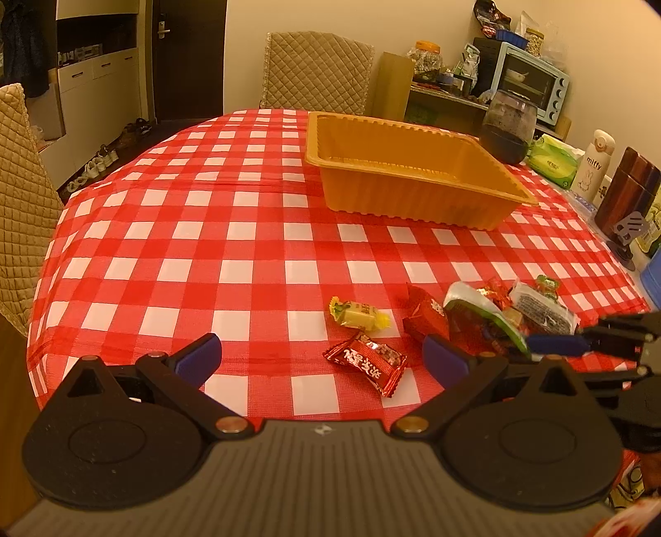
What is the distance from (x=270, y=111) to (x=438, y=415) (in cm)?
68.5

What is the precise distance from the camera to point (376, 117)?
1335mm

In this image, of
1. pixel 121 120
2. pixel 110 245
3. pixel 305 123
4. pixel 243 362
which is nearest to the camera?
pixel 243 362

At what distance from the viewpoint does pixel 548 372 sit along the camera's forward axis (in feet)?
0.234

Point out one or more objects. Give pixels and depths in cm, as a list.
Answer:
- red-and-white checked tablecloth (231,231): 29.3 cm
- ribbed orange plastic tray (413,181): 29.0 cm
- red foil-wrapped candy (366,362): 18.6 cm

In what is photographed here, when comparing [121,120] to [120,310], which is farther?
[121,120]

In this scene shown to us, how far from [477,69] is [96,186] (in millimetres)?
1489

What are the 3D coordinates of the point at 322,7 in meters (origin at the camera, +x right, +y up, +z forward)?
(0.001, 1.142, 1.037)

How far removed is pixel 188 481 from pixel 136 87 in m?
3.322

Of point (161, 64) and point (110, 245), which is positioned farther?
point (161, 64)

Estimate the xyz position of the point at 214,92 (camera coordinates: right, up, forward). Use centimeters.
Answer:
(-105.8, 165.5, 257.5)

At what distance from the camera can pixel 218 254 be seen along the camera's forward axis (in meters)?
0.267

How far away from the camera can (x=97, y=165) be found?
1.769 metres

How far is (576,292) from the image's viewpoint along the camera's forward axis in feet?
0.939

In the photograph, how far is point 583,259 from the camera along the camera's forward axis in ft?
1.135

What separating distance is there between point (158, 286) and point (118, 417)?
19.8 cm

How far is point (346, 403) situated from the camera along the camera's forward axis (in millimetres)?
178

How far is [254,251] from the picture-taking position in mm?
275
